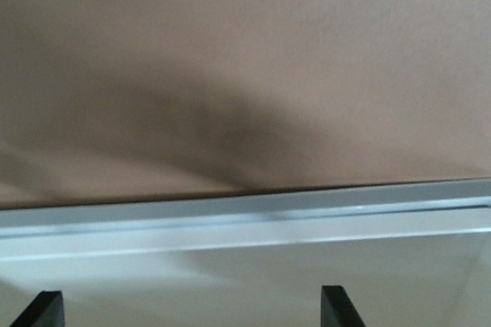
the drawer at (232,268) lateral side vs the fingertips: Right.
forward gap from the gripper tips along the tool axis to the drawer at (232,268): 1 in.
